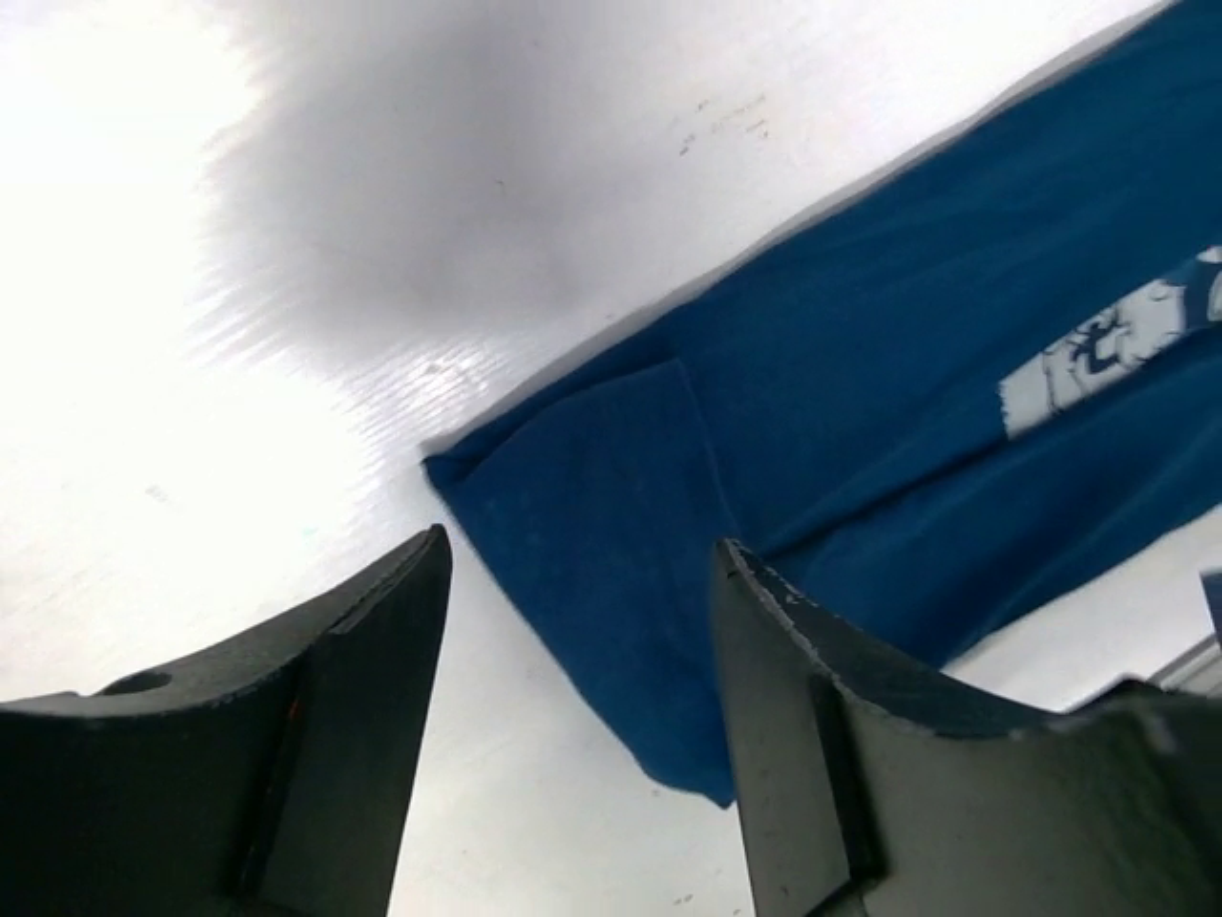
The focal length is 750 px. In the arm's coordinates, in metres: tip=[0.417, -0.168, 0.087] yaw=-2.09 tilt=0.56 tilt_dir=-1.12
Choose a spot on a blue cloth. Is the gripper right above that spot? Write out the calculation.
Blue cloth: at (944, 405)
Where the gripper would land: (506, 426)
Gap right in the image ~ 0.152 m
Gap up in the image ~ -0.011 m (measured parallel to the ground, though from here the point appears above the landing spot)
Image right, in the arm's axes = (cos(yaw), sin(yaw)) = (cos(-2.09), sin(-2.09)) = (-0.496, -0.868)
Image up, in the arm's axes = (-sin(yaw), cos(yaw)) = (0.868, -0.496)
Move = gap right * image right + gap up * image up = 0.152 * (-0.496, -0.868) + (-0.011) * (0.868, -0.496) = (-0.085, -0.126) m
Target = tip + move = (0.417, -0.168) + (-0.085, -0.126) = (0.332, -0.294) m
Length of the move = sqrt((-0.085)**2 + (-0.126)**2) = 0.152 m
Lined up (within 0.02 m)? 0.152 >= 0.02, so no
